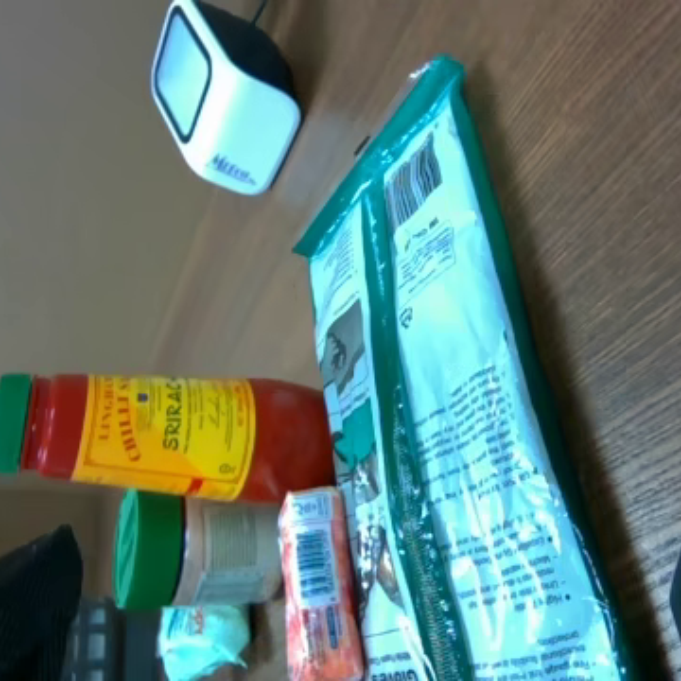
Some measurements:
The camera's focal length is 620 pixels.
- To get the green-and-white package out of the picture by the shortest sideways route, do I slide it left or right?
- Right.
- Consider two statements: the red-orange packet at (x=322, y=630) is to the right of the green-and-white package, and the red-orange packet at (x=322, y=630) is to the left of the green-and-white package. Which statement fails, the first claim or the second claim?
- The first claim.
